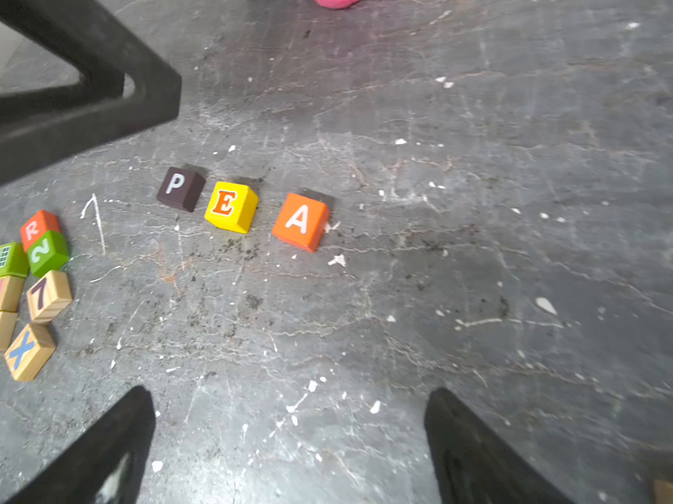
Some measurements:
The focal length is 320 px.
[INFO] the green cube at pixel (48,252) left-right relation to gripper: left
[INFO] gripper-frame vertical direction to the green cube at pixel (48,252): down
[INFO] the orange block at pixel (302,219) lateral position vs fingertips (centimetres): 0.4 right
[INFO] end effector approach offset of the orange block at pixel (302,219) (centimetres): 12.8
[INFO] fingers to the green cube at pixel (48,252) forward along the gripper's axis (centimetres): 17.9
